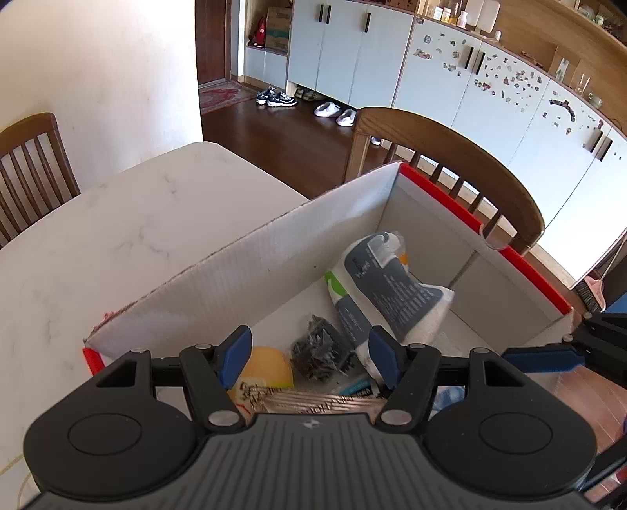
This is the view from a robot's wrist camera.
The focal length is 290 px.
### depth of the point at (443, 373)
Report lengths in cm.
8.4 cm

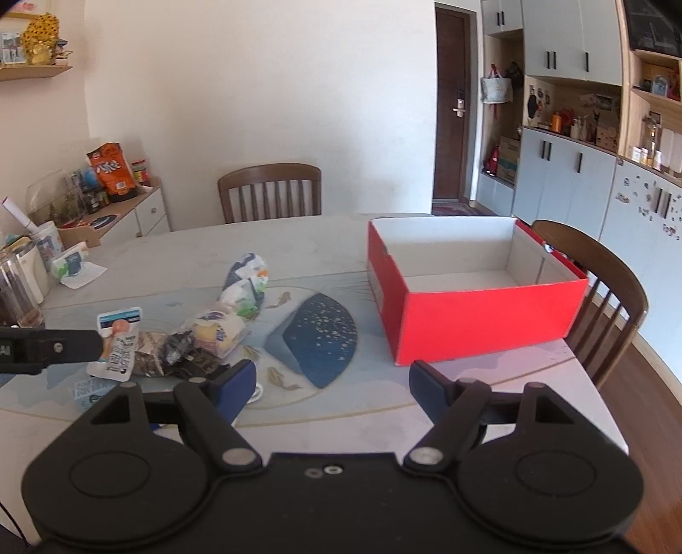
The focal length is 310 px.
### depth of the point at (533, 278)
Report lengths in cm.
45.5 cm

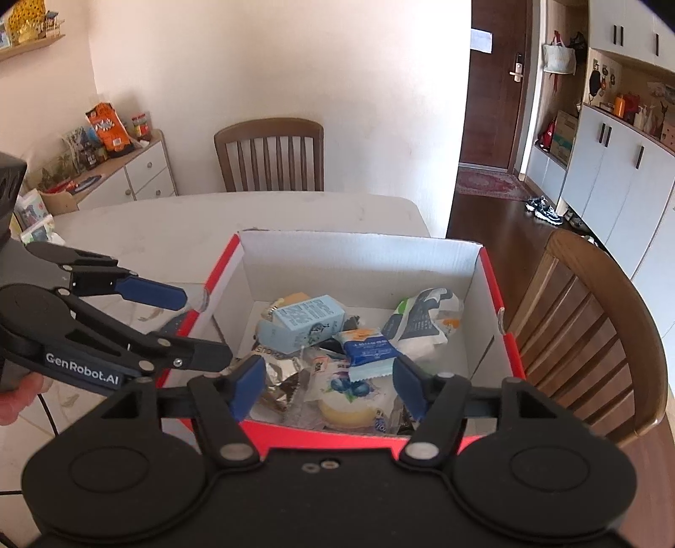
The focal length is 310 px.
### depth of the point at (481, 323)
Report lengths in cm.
29.0 cm

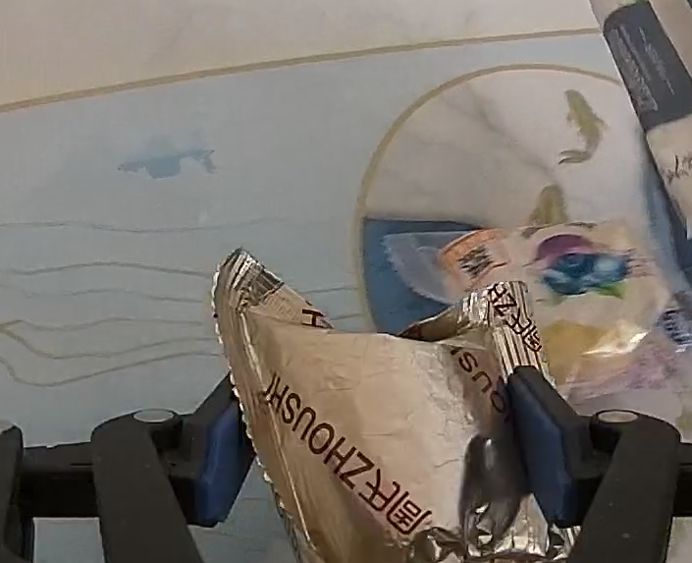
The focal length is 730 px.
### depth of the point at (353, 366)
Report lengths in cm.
13.1 cm

